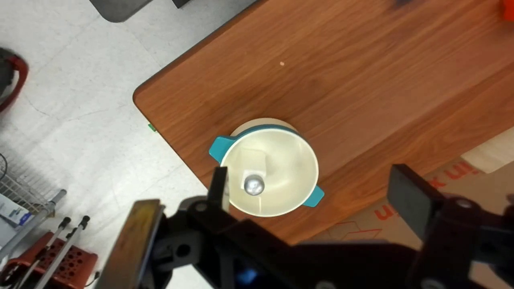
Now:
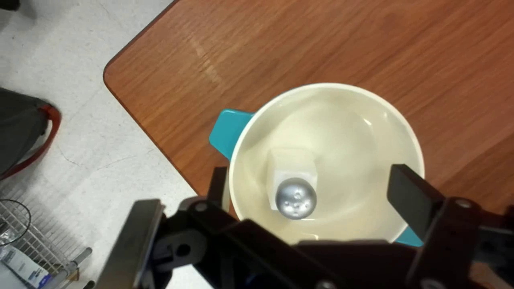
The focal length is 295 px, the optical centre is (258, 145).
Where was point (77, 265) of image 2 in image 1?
[55, 205]
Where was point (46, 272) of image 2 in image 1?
[27, 210]
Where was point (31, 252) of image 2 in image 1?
[10, 193]
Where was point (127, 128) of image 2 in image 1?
[97, 84]
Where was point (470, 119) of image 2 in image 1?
[352, 139]
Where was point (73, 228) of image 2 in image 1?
[46, 172]
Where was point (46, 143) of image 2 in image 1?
[14, 93]
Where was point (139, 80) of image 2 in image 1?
[158, 105]
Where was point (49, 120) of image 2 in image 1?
[16, 71]
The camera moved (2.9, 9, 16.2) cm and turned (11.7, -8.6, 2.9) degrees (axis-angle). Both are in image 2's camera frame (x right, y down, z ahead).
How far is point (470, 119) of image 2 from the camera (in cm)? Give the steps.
Same point in image 1: (352, 139)
Lens distortion: small
With the camera's turn undone = (352, 139) rotated by (-11.7, 8.6, -2.9) degrees = (407, 195)
Shift in y = 195 − 119 = 76 px
Pixels from centre = 195 − 145 = 50 px
Depth = (focal length × move down − pixels from centre × move ahead) / shift = (295 × 9 − 50 × 16.2) / 76 = (2655 − 810) / 76 = 1845 / 76 = 24.3 cm
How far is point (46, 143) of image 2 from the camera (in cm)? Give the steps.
Same point in image 1: (14, 93)
Lens distortion: small
With the camera's turn undone = (14, 93) rotated by (-11.7, 8.6, -2.9) degrees = (82, 166)
Shift in x = 82 − 46 = 36 px
Pixels from centre = 82 − 258 = -176 px
Depth = (focal length × move right − pixels from centre × move ahead) / shift = (295 × 2.9 − (-176) × 16.2) / 36 = (855.5 − (-2851.2)) / 36 = 3706.7 / 36 = 103.0 cm
